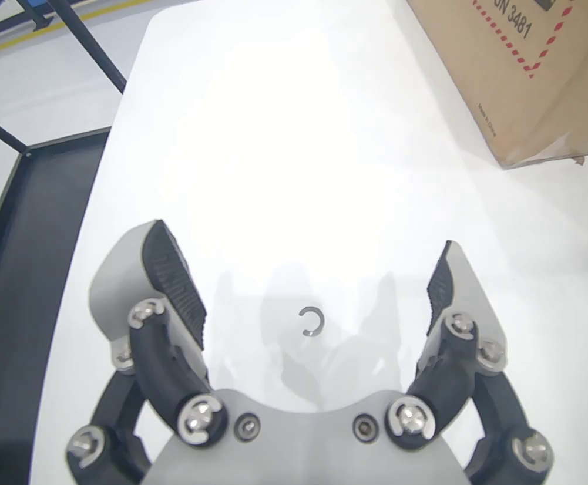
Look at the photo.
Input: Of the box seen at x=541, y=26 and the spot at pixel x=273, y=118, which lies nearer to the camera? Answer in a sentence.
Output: Weighing the box seen at x=541, y=26 against the spot at pixel x=273, y=118 for camera distance, the nearer is the box seen at x=541, y=26.
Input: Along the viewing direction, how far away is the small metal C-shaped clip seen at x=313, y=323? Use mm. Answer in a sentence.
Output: The small metal C-shaped clip seen at x=313, y=323 appears at a camera distance of 194mm.
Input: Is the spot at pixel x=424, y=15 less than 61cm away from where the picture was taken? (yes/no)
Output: yes
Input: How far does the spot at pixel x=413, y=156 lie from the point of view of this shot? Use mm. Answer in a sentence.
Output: In camera coordinates, the spot at pixel x=413, y=156 has a depth of 228mm.
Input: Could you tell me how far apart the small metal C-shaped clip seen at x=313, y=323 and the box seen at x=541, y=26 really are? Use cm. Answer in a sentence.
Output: The distance of the small metal C-shaped clip seen at x=313, y=323 from the box seen at x=541, y=26 is about 22.8cm.
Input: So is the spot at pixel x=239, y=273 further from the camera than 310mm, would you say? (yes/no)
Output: no
